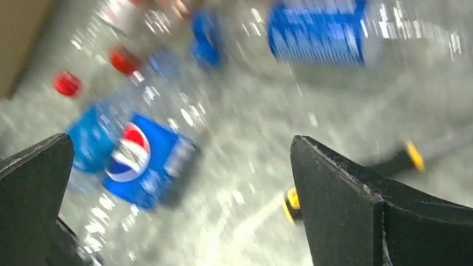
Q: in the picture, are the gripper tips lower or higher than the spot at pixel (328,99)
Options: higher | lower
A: lower
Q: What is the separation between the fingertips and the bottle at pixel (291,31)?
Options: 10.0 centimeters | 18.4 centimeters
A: 18.4 centimeters
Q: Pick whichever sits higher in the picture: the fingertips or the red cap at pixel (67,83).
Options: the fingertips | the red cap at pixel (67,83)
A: the red cap at pixel (67,83)
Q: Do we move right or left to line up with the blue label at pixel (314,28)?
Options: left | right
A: right
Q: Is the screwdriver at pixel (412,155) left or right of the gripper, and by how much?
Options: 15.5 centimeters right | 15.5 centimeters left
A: 15.5 centimeters right
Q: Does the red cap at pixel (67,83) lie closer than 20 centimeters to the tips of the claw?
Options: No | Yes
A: No
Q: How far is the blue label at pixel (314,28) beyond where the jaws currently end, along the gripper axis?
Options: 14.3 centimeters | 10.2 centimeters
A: 14.3 centimeters
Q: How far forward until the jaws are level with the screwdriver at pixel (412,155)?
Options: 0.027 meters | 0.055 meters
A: 0.055 meters
